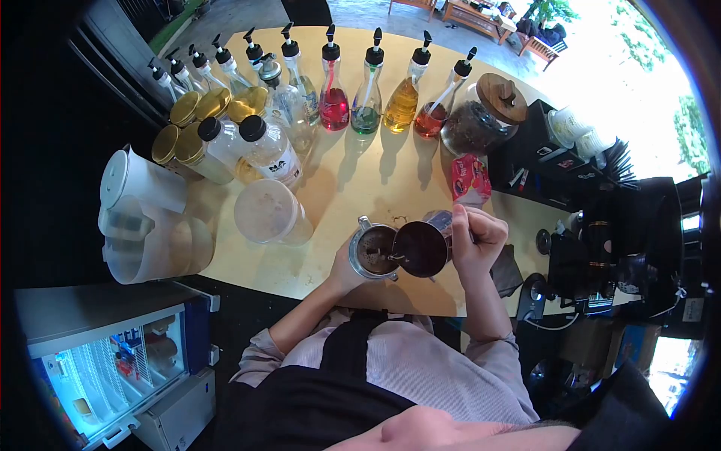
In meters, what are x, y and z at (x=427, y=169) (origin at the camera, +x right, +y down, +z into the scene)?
(0.153, -0.153, 0.533)

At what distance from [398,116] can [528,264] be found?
0.529m

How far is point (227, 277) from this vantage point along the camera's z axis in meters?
0.474

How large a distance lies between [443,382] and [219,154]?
20.53 inches

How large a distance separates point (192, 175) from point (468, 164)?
708mm

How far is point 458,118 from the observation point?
1.515 feet

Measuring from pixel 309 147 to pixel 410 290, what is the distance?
408 mm

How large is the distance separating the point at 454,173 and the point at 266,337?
0.555m

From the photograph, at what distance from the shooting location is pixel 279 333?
400 mm

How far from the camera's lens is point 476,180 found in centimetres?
45.0

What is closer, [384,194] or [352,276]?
[352,276]

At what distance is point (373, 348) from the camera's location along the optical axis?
0.921ft

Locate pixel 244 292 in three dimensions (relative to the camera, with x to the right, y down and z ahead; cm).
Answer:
(-81.2, 40.4, 136.4)

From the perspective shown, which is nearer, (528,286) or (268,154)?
(268,154)

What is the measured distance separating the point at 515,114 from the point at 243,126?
484 mm

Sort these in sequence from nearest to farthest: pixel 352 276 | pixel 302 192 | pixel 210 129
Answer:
pixel 210 129, pixel 352 276, pixel 302 192

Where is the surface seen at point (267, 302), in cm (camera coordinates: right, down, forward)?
(-65.5, 46.8, 139.5)

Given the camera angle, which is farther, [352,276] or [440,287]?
[440,287]

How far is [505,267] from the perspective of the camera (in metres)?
0.508

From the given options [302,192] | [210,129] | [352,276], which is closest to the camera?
[210,129]

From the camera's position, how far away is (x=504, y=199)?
55.1cm

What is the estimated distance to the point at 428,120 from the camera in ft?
1.604

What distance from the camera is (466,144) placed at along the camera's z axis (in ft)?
1.575
